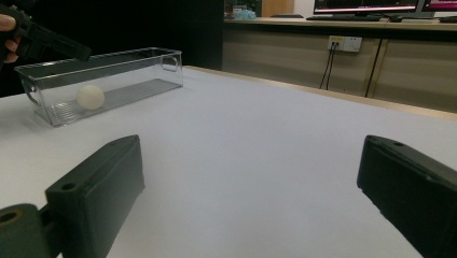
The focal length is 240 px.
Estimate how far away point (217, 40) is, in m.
1.245
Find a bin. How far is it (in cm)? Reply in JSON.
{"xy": [123, 70], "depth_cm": 38.3}
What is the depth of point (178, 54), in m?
0.467
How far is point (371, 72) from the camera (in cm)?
137.5
